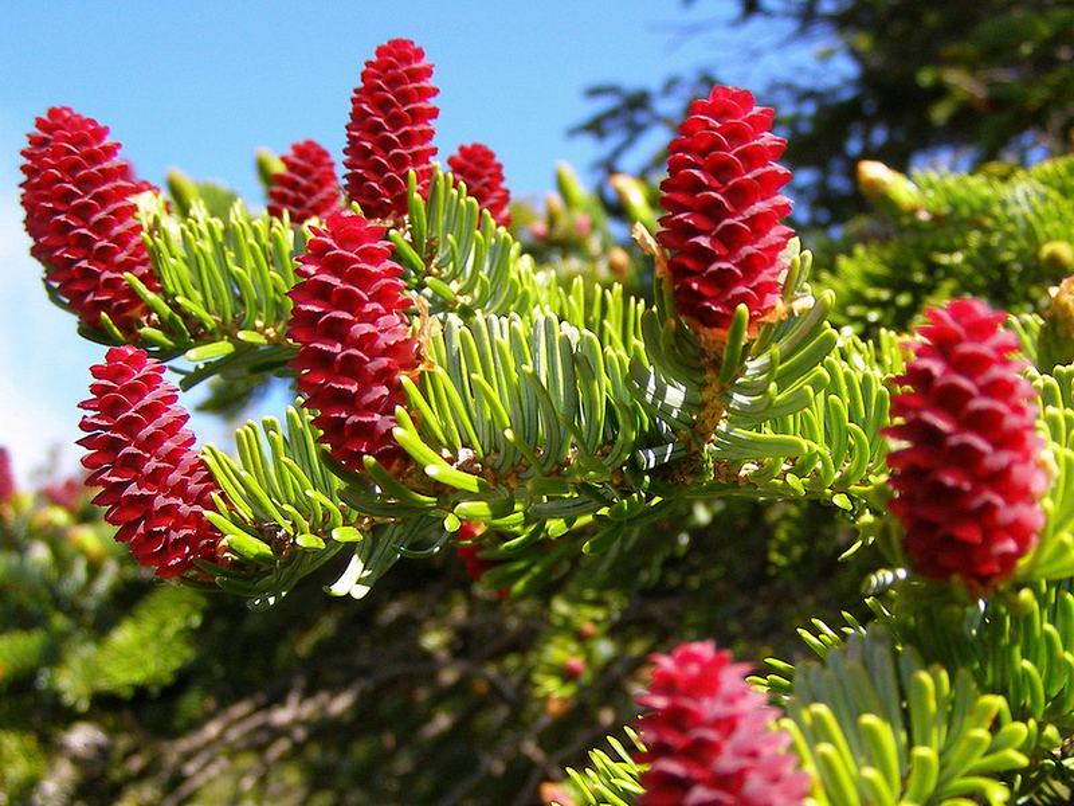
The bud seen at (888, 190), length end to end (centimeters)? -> About 1.8 centimetres.
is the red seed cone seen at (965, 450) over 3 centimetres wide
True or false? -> False.
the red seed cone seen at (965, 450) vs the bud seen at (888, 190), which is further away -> The bud.
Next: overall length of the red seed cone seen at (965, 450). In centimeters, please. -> About 3.6 centimetres.
